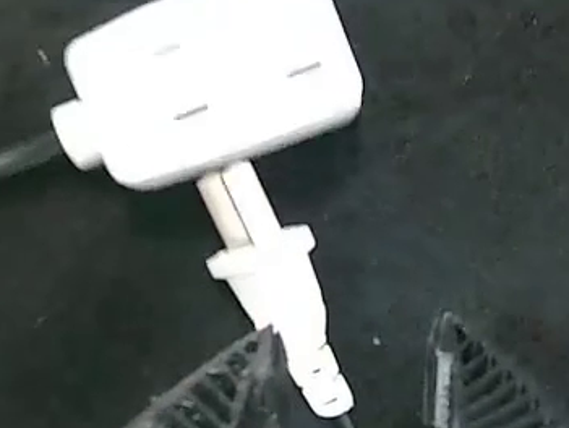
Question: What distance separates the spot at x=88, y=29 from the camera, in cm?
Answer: 15.6 centimetres

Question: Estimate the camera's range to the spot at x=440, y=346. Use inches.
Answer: 4.7 inches

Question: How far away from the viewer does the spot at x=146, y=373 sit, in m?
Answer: 0.153 metres

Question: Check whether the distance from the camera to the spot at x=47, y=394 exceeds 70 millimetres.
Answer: yes

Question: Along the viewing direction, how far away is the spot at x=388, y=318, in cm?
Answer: 15.2 centimetres

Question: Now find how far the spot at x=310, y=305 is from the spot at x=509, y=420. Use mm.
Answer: 47 millimetres

